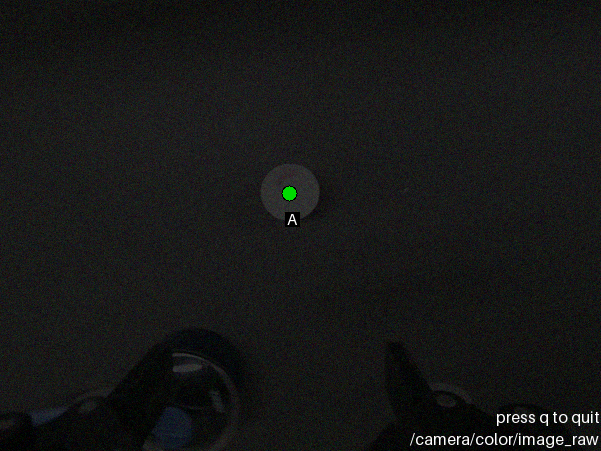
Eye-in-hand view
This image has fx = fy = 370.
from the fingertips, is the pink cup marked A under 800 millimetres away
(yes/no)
Yes.

